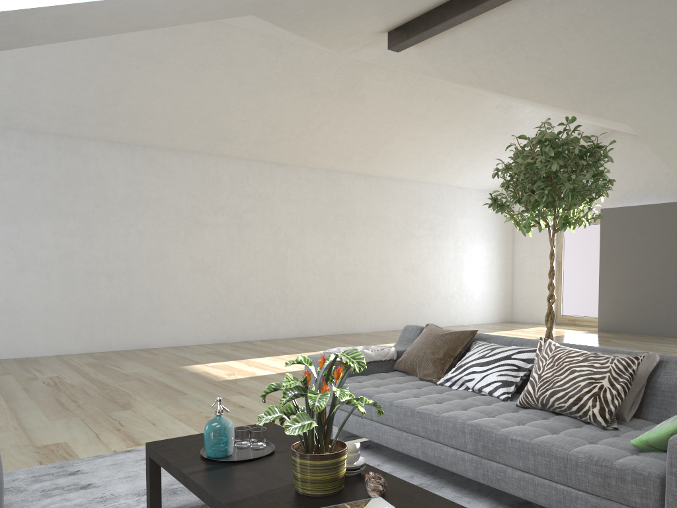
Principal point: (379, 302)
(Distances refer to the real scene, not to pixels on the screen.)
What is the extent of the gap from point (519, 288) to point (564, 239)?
1.40 m

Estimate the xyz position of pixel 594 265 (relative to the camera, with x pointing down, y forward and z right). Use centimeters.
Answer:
(-73, 1147, 420)

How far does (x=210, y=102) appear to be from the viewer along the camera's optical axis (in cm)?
741

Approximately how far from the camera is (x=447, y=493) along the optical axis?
283 centimetres

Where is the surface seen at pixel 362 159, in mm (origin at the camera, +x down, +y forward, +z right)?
(-2374, 9702, -273)

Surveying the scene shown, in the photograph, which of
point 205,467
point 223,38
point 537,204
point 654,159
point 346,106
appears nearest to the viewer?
point 205,467

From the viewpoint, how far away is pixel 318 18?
4.64 m

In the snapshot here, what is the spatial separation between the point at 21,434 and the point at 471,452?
118 inches

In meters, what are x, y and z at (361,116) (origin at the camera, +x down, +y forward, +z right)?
(-2.69, 8.49, -0.25)

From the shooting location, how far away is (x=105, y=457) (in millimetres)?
3351

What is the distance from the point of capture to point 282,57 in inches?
272

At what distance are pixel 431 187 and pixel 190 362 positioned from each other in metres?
6.11

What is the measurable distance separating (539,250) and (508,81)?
606 centimetres

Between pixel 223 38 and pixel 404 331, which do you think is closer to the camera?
pixel 404 331

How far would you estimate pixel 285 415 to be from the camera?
1930mm

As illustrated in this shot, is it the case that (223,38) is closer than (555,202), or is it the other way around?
(555,202)

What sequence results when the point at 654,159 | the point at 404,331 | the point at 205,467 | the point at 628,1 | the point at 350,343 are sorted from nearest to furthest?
1. the point at 205,467
2. the point at 404,331
3. the point at 628,1
4. the point at 350,343
5. the point at 654,159

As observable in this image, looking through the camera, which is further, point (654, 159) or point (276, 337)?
point (654, 159)

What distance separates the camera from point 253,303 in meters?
9.08

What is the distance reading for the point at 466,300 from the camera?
11.9 m

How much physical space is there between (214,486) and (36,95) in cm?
637

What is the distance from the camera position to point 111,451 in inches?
137

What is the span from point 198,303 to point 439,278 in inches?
191
